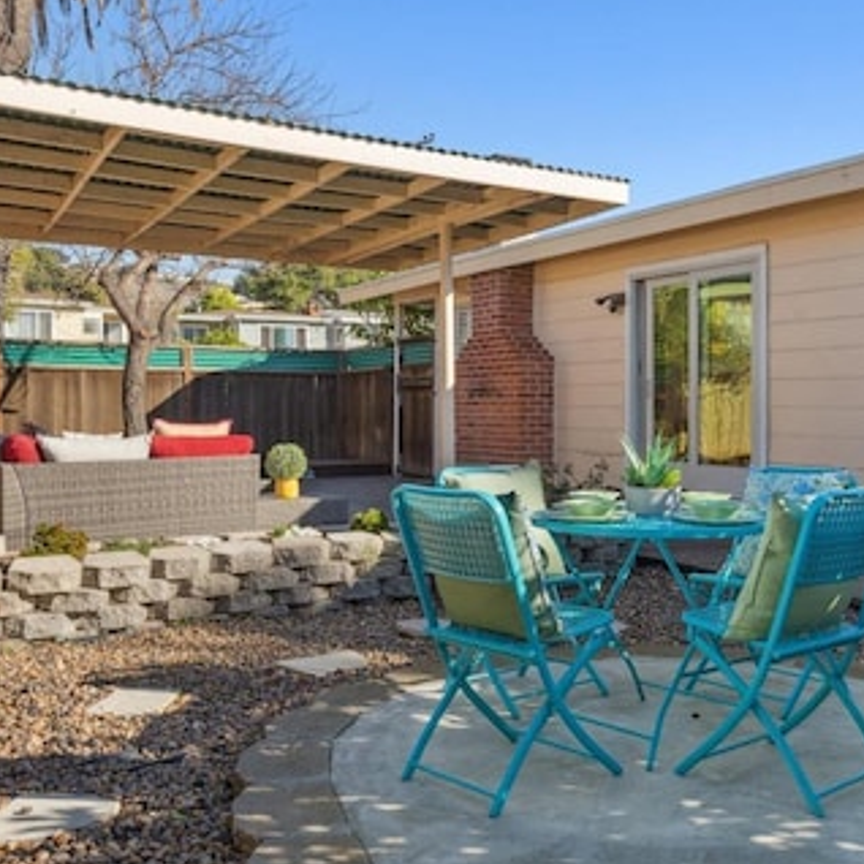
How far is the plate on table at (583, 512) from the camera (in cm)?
384.0
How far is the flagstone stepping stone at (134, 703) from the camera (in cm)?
407.8
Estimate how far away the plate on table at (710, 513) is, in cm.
377.9
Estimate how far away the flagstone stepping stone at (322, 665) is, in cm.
467.6
